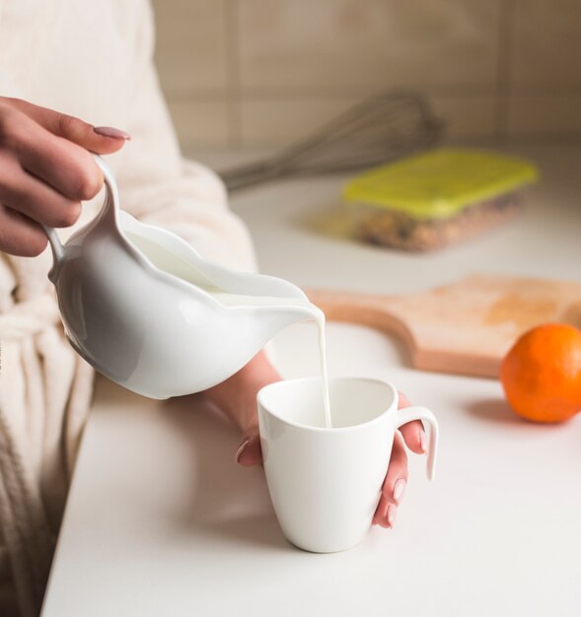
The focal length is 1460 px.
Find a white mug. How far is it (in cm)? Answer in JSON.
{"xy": [330, 456], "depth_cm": 83.9}
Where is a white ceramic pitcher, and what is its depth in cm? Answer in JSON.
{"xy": [161, 305], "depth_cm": 81.6}
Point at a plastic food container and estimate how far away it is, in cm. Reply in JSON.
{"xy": [436, 197], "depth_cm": 133.1}
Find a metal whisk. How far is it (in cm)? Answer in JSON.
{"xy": [350, 141], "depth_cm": 171.1}
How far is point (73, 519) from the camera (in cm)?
89.7
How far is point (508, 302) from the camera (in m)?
1.151
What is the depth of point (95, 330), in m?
0.825
